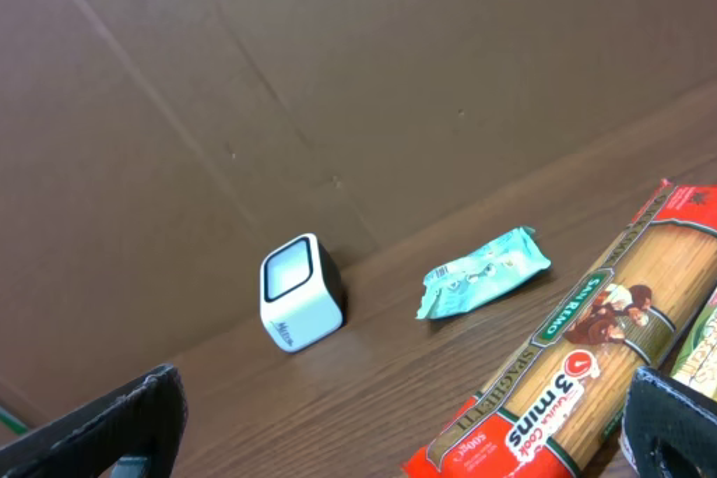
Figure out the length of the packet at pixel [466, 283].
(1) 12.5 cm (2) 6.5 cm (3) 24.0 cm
(1)
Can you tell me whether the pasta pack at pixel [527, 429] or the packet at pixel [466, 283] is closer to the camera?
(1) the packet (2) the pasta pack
(2)
